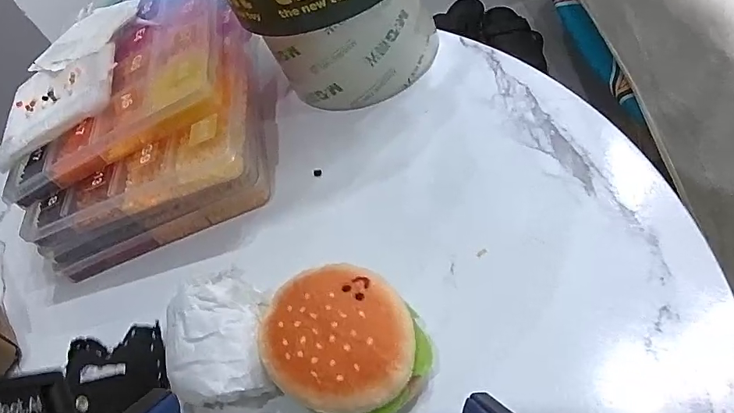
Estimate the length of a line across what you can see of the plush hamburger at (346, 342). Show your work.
Real size ≈ 4.8 cm
Endpoints: (305, 405), (387, 282)
Size in the image = √((387 − 305)² + (405 − 282)²) = 148 px
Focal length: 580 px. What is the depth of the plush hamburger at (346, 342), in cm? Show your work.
Distance = focal length × real size ÷ size in the image = 580 × 4.8 ÷ 148 = 18.8 cm
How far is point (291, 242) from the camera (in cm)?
25.4
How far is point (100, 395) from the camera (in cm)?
20.5
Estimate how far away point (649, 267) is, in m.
0.183
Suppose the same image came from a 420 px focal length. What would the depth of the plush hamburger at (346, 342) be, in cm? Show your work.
Distance = focal length × real size ÷ size in the image = 420 × 4.8 ÷ 148 = 13.6 cm
